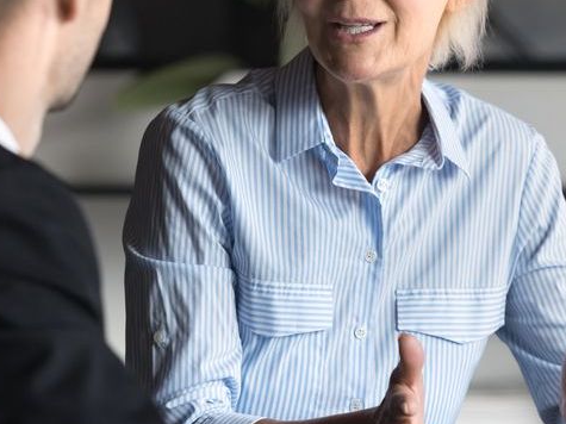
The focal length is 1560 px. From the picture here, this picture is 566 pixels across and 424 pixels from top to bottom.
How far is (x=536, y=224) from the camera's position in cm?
178

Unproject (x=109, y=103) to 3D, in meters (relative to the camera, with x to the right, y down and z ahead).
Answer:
(-0.38, -0.24, 3.40)

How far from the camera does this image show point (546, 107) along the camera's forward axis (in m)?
3.32

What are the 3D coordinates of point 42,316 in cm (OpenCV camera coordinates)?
(-14, 6, 90)

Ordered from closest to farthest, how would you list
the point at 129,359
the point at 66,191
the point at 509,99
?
the point at 66,191
the point at 129,359
the point at 509,99

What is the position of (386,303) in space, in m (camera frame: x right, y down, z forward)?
(0.11, 0.10, 1.71)

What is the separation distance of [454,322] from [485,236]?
0.35 feet

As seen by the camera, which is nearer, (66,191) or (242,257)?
(66,191)

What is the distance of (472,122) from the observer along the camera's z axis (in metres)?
1.82

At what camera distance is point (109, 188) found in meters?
3.31

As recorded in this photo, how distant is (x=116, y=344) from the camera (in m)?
3.54

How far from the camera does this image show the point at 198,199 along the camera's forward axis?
5.51 ft

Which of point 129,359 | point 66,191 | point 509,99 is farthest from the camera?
point 509,99

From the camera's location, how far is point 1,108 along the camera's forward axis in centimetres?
105

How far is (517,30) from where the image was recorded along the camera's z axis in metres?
4.67

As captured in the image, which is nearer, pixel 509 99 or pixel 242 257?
pixel 242 257

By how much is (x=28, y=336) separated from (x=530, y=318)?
978 mm

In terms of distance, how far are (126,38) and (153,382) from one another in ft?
6.95

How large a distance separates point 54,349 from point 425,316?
2.85 ft

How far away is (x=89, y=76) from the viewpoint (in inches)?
133

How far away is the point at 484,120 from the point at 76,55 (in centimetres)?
81

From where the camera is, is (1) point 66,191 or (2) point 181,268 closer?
(1) point 66,191

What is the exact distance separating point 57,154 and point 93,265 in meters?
2.50
